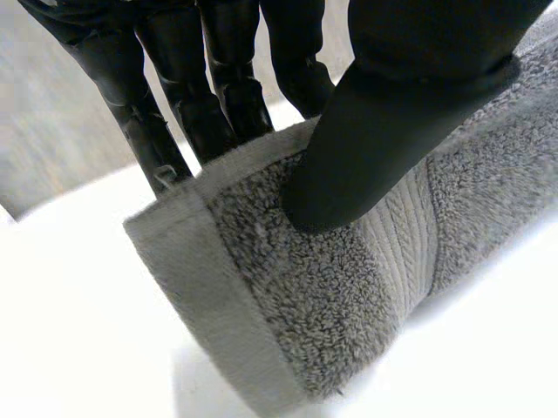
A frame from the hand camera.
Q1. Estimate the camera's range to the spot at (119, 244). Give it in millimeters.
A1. It's roughly 437 millimeters from the lens.

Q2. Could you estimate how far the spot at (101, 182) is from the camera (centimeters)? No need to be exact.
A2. Roughly 61 centimeters.

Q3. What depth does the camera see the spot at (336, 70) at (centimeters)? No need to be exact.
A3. Depth: 70 centimeters.

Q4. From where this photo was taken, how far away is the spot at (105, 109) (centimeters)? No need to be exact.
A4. It's about 58 centimeters away.

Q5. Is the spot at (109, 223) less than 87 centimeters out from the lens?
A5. Yes

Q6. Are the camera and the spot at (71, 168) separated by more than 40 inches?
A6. No

